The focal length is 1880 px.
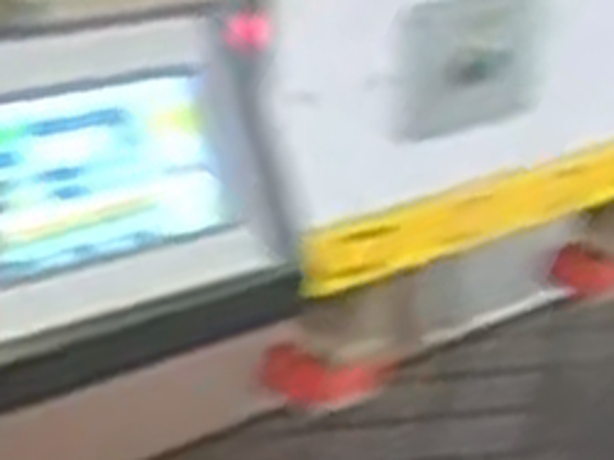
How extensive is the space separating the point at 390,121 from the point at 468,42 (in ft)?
0.322

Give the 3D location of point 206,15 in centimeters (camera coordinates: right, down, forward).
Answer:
(-5.7, -12.3, 110.6)

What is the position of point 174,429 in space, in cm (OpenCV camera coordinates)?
(-11.5, 17.3, 164.3)

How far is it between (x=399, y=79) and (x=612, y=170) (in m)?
0.338

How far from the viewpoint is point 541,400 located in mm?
1750

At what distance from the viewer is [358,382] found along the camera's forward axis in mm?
1602

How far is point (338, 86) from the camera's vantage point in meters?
1.257

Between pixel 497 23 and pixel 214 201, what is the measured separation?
38.0 centimetres

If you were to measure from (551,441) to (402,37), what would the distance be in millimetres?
444

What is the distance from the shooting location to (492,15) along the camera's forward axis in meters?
1.366

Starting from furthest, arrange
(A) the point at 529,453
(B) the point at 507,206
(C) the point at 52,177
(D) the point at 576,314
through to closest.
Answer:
(D) the point at 576,314, (A) the point at 529,453, (B) the point at 507,206, (C) the point at 52,177

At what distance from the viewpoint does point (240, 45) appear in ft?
3.676

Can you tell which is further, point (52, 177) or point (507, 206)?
point (507, 206)

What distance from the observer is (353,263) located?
133.9cm

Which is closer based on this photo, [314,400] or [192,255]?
[192,255]

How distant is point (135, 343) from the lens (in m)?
1.031

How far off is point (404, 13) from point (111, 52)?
0.356m

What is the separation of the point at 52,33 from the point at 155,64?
73 millimetres

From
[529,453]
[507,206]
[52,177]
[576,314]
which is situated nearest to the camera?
[52,177]

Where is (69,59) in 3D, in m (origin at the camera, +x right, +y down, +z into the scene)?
(-0.125, -0.089, 1.014)

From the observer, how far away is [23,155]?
3.260 ft

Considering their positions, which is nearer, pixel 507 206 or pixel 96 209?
pixel 96 209

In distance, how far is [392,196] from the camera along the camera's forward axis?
4.535 feet
